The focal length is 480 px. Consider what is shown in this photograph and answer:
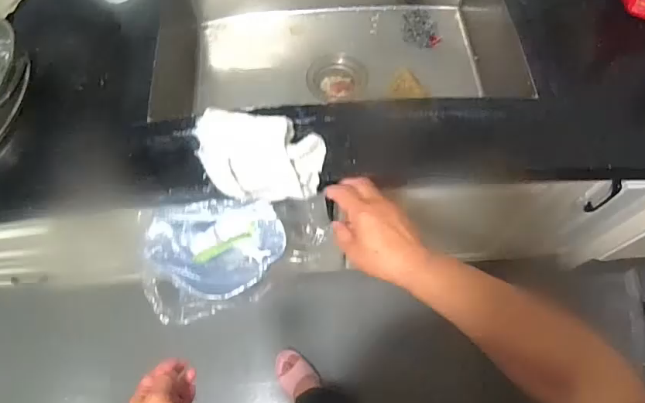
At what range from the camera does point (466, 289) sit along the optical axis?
1.339 ft

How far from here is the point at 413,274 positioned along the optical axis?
0.42 meters

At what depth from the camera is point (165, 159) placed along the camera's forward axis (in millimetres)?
603

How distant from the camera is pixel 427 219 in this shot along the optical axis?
984mm

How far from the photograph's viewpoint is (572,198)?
2.467ft

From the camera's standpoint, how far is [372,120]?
610 mm

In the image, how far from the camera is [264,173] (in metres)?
0.58

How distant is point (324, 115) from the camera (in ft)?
2.00

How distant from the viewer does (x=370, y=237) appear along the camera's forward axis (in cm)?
44.7
